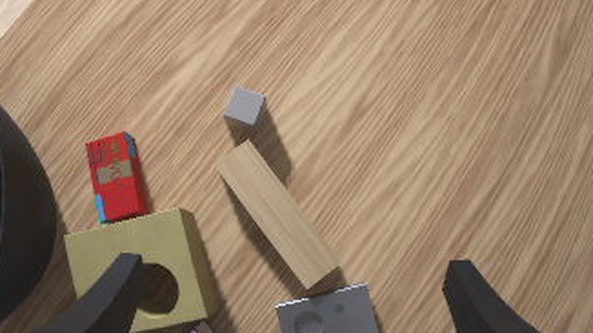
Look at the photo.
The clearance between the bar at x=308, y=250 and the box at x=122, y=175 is 0.055m.
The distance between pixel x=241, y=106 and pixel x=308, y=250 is 0.105m.
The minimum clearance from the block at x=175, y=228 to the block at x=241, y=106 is 0.068m.
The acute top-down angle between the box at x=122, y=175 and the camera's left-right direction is 73 deg.
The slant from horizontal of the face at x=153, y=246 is 0 deg.
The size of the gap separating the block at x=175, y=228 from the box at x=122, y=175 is 0.006m.
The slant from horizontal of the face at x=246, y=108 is 0 deg.
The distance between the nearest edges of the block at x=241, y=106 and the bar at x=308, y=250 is 0.009m.
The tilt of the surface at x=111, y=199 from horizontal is 0 deg.
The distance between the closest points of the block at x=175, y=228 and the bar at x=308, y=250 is 0.032m.
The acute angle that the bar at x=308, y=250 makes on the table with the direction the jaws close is 52 deg.
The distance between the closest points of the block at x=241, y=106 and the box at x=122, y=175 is 0.069m.
